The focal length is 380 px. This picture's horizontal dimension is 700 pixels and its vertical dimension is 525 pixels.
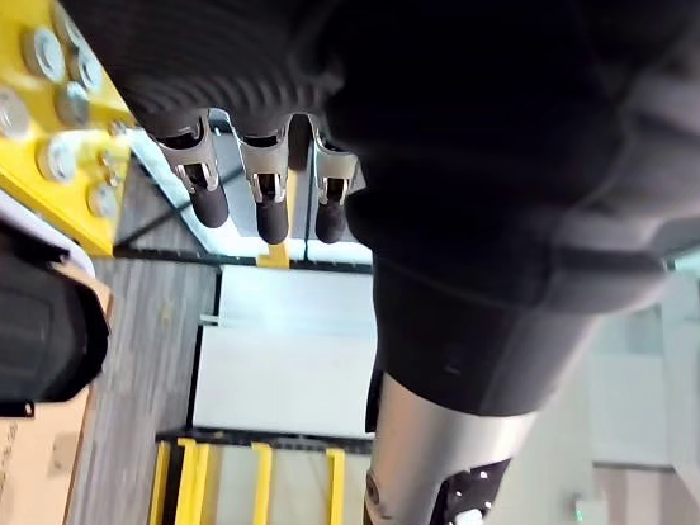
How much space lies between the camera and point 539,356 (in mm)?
91

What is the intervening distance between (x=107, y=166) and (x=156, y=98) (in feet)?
3.578

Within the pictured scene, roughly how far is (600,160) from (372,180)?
1.67 inches

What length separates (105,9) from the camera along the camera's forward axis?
0.069m

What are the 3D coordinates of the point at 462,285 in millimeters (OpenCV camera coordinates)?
(24, 5, 83)

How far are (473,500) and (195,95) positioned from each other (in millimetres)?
146

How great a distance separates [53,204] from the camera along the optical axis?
0.814 metres

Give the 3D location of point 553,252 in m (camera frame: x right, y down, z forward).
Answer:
(0.040, -0.002, 0.076)

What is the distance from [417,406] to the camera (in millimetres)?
109

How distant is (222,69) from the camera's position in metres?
0.088

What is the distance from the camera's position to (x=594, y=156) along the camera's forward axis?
0.216ft

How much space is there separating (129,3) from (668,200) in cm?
10.3

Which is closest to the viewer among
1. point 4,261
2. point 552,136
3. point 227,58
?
point 552,136

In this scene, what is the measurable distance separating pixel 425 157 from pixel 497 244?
23 millimetres

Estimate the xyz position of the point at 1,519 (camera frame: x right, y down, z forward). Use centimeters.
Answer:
(-27.9, 20.5, 28.1)

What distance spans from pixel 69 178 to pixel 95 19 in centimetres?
95.0

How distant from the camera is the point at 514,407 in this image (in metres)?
0.101

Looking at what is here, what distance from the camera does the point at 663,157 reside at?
6.6cm

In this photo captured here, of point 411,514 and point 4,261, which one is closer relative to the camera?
point 411,514

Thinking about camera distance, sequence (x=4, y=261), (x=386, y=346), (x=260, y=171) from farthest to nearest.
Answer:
(x=4, y=261), (x=260, y=171), (x=386, y=346)

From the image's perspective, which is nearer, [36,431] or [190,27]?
[190,27]

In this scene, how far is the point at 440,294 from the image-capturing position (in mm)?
86

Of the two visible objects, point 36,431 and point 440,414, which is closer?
point 440,414
